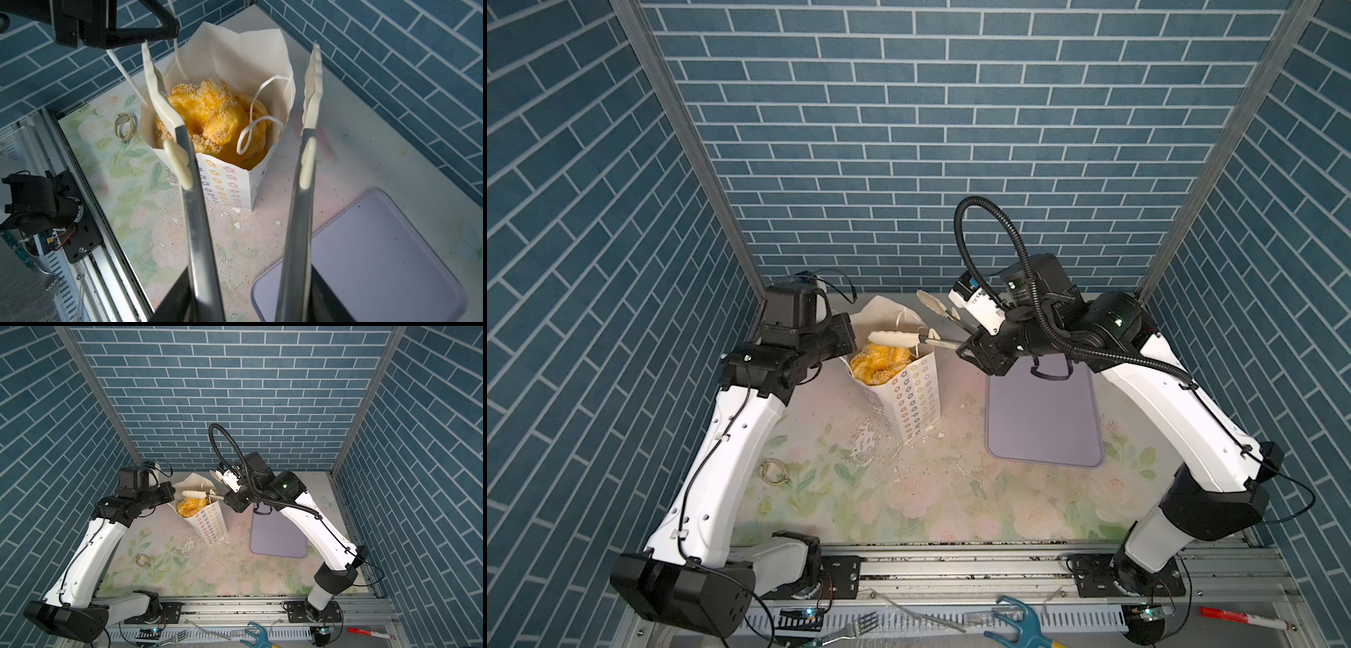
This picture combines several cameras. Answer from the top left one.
Are my finger tips less than 6 inches off from the sugared twist at <204, 111>?
[A] No
[B] Yes
A

